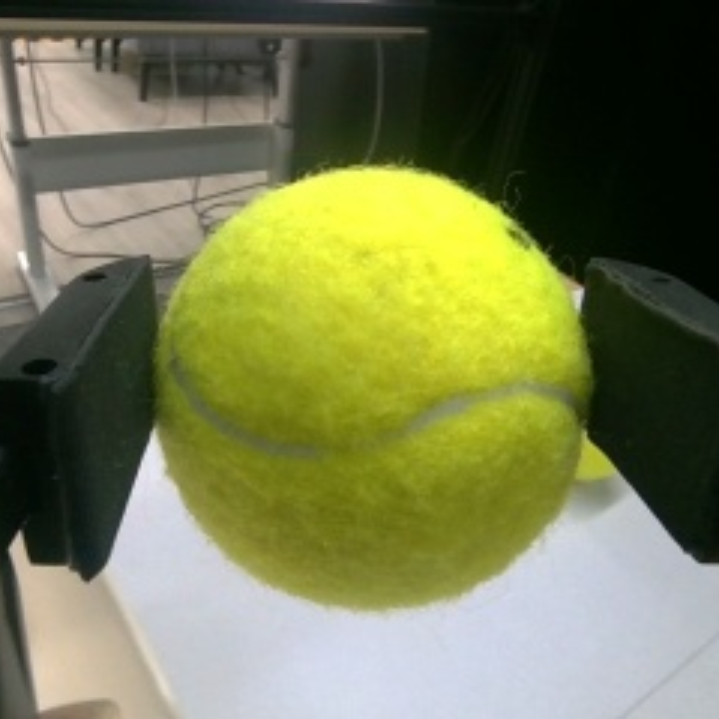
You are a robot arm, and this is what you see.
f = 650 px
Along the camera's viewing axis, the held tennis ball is 3.4 inches out.
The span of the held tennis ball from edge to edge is 2.7 inches.
